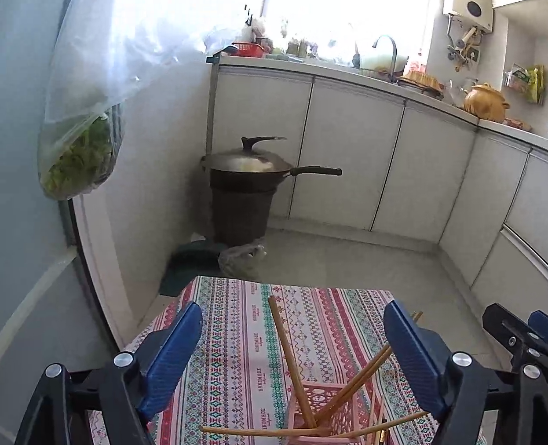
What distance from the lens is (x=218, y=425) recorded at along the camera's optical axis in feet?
0.939

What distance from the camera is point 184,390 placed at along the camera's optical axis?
326 millimetres

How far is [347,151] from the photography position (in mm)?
1103

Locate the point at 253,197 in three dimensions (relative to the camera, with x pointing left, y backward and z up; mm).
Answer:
(73, -947, 87)

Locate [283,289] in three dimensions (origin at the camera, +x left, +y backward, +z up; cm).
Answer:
(-2.0, -55.5, -13.9)

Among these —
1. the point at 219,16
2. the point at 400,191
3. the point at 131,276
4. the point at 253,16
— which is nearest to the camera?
the point at 219,16

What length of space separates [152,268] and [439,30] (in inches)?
78.78

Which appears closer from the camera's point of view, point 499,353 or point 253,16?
point 499,353

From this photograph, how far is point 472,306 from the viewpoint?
2.899 feet

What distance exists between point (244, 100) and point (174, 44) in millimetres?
944

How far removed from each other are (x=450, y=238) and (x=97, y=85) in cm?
142.0

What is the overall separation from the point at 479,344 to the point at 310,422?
0.906m

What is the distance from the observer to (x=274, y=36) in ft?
4.546

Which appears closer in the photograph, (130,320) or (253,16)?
(130,320)

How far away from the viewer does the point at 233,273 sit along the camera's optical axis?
834 mm

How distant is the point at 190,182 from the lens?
100.3 cm

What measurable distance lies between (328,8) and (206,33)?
1.688 metres

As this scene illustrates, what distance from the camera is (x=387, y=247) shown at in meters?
1.298

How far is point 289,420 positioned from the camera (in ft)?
0.735

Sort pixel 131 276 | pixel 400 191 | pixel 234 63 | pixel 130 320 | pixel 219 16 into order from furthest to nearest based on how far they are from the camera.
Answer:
1. pixel 400 191
2. pixel 234 63
3. pixel 131 276
4. pixel 130 320
5. pixel 219 16

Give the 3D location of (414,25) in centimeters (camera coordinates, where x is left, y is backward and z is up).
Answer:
(-87.2, -122.9, 130.1)

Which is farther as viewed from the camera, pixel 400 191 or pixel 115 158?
pixel 400 191

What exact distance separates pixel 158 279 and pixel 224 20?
0.810 metres
